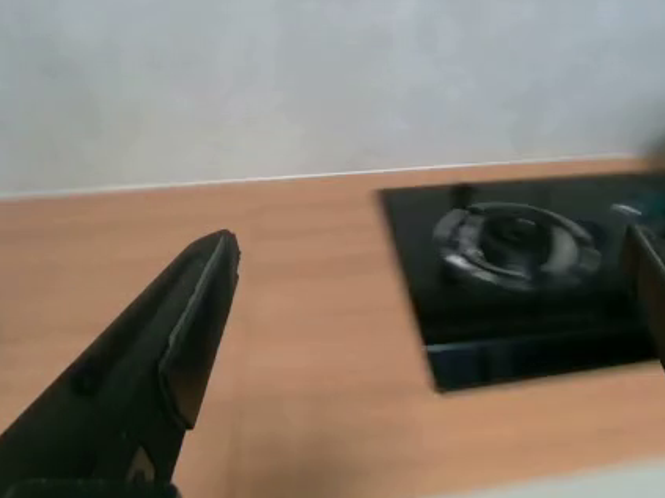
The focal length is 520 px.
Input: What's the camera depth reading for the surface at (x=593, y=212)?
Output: 0.715 m
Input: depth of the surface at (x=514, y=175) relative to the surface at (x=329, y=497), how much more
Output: 0.420 m
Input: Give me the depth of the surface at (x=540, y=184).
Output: 0.800 m
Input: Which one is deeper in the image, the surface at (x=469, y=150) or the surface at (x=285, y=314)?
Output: the surface at (x=469, y=150)
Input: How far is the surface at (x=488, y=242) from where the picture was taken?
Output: 0.680 m
